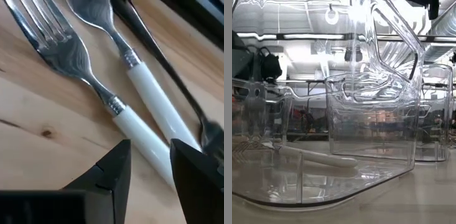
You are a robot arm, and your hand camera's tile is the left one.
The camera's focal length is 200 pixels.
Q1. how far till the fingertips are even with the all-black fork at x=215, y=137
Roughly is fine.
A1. About 2 in along the axis.

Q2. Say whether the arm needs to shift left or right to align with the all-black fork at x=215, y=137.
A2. Right, judging by the image.

